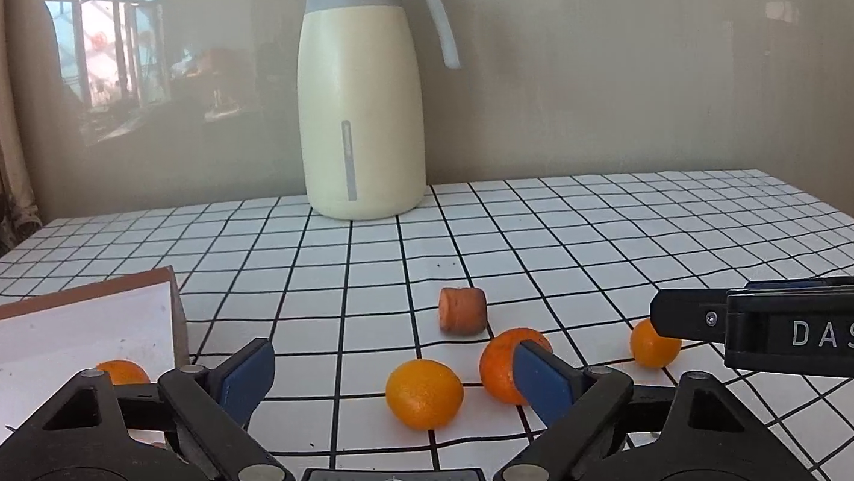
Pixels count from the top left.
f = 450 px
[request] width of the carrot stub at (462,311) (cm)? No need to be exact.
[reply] Approximately 3 centimeters.
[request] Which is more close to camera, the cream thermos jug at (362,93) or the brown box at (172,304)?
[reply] The brown box.
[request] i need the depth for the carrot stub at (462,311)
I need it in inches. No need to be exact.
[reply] Approximately 10 inches.
